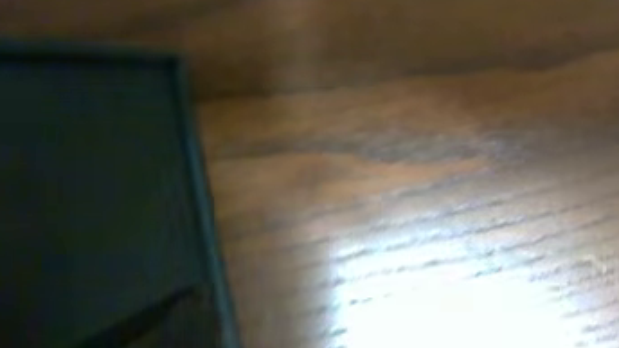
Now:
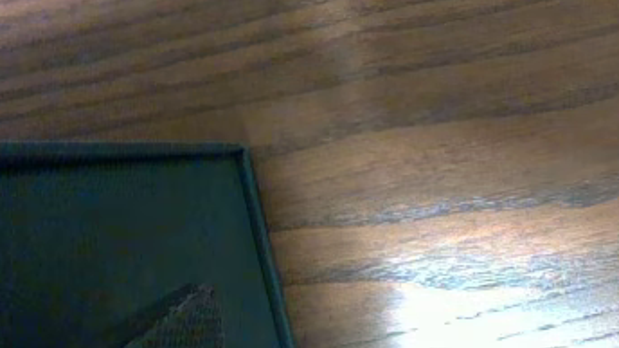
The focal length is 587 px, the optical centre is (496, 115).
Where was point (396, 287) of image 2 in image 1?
[333, 161]
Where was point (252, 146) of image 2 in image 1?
[164, 11]
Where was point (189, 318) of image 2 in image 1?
on the gripper
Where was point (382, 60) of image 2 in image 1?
out of view
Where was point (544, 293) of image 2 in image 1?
[495, 164]
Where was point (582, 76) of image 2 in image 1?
out of view
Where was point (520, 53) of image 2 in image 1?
out of view
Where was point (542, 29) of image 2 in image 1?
out of view
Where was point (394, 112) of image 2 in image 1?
out of view
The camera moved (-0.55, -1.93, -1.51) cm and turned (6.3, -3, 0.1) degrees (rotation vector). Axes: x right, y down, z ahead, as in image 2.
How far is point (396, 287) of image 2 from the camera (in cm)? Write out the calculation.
Same point in image 1: (333, 161)
Lens distortion: small
Without the rotation = (333, 161) rotated by (-6.3, 3, -0.1) degrees = (364, 226)
Disparity in y = 226 - 287 = -61 px
Pixels from centre = 226 - 115 = 111 px
Depth = (focal length * move down - pixels from centre * move ahead) / disparity = (587 * (-1.93) - 111 * (-1.51)) / (-61) = (-1132.91 - (-167.61)) / (-61) = -965.3 / (-61) = 15.8 cm
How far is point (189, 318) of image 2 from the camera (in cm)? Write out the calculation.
Same point in image 1: it moves with the camera, so can't triangulate
Depth: about 8.9 cm
